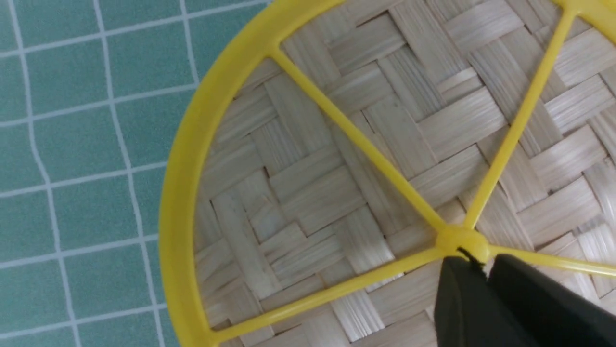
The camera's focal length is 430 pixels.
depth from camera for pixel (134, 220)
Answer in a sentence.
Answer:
Pixel (134, 220) is at a depth of 252 millimetres.
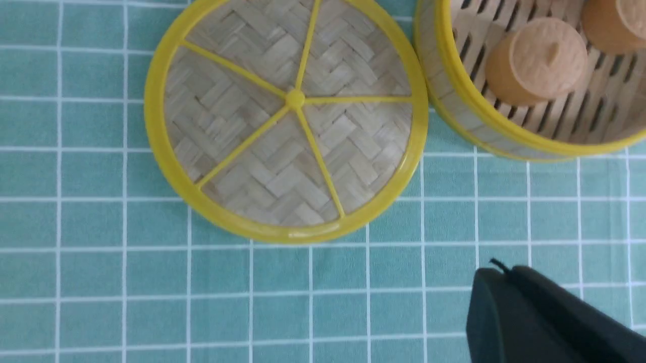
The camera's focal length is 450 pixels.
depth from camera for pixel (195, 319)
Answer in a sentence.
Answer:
Pixel (195, 319) is at a depth of 356 millimetres.
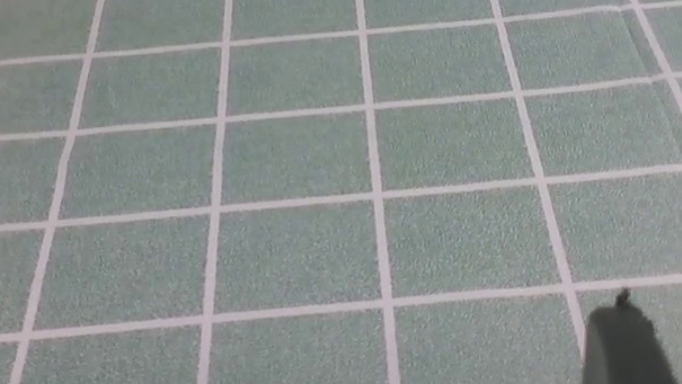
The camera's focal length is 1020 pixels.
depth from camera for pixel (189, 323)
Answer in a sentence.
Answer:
Pixel (189, 323) is at a depth of 270 millimetres.
